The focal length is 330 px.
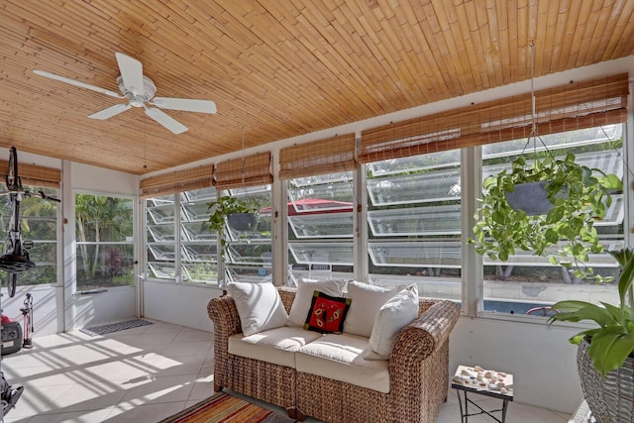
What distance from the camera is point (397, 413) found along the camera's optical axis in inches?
80.0

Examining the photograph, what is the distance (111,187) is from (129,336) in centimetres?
247

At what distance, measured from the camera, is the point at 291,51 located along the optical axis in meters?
2.19

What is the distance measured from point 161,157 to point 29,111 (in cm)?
170

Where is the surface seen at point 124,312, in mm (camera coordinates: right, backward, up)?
(-3228, -5477, -1693)

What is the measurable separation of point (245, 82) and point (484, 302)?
2718 millimetres

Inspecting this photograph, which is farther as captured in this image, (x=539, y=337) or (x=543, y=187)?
(x=539, y=337)

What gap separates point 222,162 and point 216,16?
284 cm

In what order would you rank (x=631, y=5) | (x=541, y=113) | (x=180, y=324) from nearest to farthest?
(x=631, y=5), (x=541, y=113), (x=180, y=324)

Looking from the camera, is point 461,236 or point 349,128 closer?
point 461,236

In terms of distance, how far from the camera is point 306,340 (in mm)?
2678

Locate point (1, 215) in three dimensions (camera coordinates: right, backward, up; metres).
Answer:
(-4.08, -4.23, -0.05)

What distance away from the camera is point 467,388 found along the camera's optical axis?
6.53 feet

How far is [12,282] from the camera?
3887 mm

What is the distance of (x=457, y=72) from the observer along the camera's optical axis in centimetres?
249

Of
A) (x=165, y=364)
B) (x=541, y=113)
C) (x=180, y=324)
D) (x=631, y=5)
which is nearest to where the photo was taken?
(x=631, y=5)

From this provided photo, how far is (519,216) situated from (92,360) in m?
4.35

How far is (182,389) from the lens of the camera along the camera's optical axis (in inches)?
115

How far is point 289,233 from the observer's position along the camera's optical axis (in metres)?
4.00

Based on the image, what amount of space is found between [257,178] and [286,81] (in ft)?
5.70

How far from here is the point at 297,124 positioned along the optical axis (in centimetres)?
354

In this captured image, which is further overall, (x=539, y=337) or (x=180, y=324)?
(x=180, y=324)

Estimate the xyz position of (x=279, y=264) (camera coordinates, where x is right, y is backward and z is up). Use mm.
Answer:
(-458, -4027, -647)
